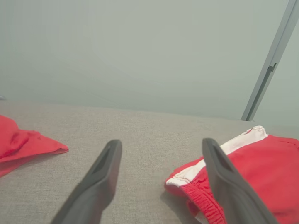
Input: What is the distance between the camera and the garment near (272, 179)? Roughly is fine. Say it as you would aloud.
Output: two hundred fifty-five millimetres
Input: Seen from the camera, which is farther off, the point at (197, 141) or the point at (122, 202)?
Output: the point at (197, 141)
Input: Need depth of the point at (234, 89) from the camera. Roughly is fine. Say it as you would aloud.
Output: eight hundred twenty-four millimetres
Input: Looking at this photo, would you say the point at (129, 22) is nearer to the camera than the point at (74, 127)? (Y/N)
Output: N
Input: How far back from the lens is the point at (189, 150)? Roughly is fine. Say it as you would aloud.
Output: three hundred thirty-nine millimetres
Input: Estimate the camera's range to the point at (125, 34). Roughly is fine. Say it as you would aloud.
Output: six hundred eighty-seven millimetres
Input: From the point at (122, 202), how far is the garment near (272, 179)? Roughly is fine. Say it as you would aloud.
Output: two hundred millimetres
